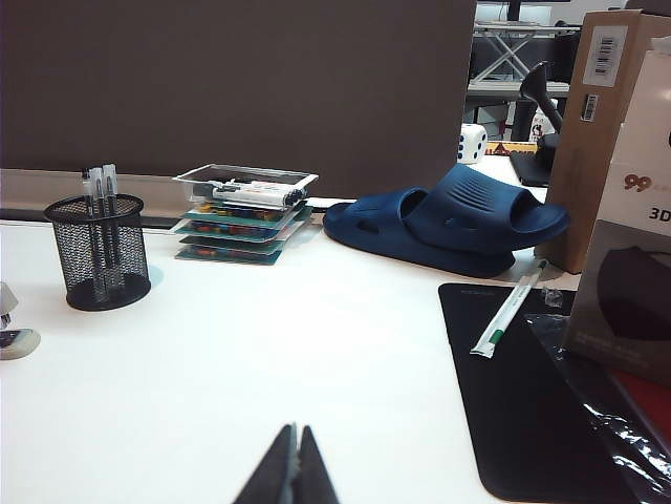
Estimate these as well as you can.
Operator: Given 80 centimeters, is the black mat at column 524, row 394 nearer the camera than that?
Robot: Yes.
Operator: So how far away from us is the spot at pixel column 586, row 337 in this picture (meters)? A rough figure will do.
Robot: It's 0.41 meters away.
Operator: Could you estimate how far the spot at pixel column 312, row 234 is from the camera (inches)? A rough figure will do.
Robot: Estimated at 28 inches.
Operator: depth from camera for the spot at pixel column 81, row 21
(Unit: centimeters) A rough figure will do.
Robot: Approximately 72 centimeters.
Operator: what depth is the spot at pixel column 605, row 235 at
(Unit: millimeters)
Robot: Approximately 375 millimeters.
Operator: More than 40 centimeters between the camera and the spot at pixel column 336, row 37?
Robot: Yes.
